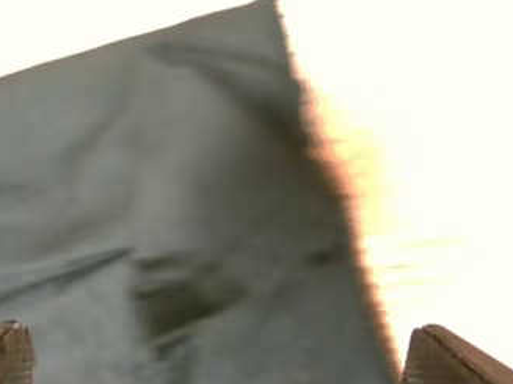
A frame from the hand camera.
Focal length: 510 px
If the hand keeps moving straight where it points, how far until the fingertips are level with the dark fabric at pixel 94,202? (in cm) 14.9
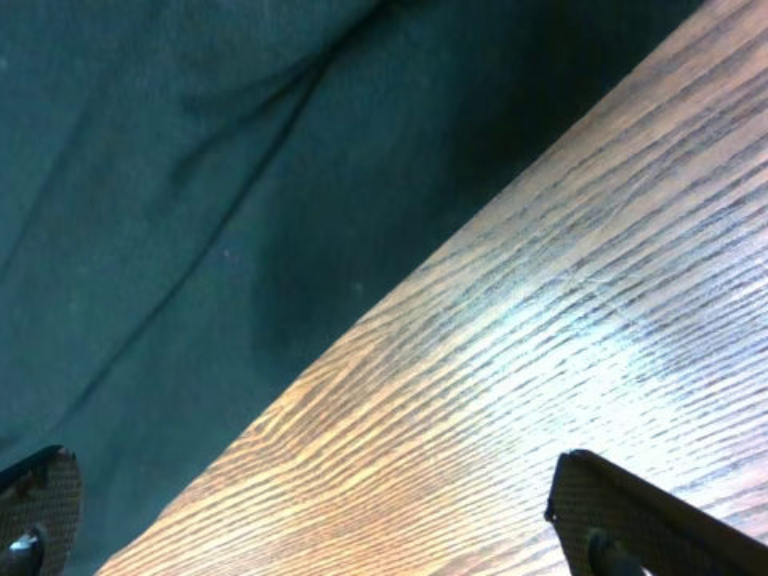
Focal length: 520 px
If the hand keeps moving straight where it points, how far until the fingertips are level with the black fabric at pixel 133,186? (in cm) 9.5
